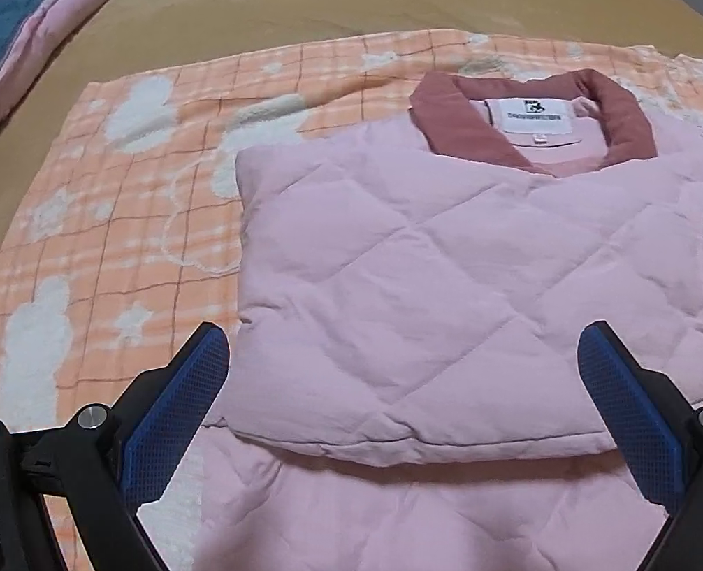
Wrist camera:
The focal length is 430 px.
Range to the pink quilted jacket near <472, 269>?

The pink quilted jacket near <472, 269> sits about 22.1 cm away.

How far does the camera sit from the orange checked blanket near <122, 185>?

About 36.8 cm.

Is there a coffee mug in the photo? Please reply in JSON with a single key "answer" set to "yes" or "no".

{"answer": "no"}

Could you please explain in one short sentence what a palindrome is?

A palindrome is a word or phrase that reads the same forwards and backwards.

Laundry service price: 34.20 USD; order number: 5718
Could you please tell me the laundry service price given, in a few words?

34.20 USD

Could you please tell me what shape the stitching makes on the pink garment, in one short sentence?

The stitching forms diamond shapes.

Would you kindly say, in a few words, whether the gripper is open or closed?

The gripper is open.

